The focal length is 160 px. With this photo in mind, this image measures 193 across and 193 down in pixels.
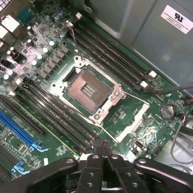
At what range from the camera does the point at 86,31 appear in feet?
0.837

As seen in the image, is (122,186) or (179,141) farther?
(179,141)

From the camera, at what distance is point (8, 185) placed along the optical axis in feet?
0.244

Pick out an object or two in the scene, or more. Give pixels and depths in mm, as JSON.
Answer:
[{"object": "empty processor socket", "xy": [90, 90], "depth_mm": 248}, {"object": "motherboard", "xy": [126, 116], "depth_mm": 245}]

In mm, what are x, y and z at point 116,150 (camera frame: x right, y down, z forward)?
(30, 83, 239)

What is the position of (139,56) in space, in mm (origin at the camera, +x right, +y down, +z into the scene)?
(67, -63, 250)

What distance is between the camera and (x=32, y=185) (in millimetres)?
76

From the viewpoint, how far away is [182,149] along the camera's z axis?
0.841 ft

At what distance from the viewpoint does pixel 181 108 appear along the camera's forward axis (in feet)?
0.813

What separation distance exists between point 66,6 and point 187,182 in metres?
0.282

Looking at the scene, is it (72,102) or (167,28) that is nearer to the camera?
(167,28)

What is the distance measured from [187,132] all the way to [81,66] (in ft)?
0.652

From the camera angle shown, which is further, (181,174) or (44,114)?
(44,114)

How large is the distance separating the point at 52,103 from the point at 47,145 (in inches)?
2.59

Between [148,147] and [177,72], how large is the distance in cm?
11.8

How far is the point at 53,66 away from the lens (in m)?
0.245

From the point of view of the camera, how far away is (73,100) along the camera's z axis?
24.6cm

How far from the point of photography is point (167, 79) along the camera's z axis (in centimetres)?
24.9
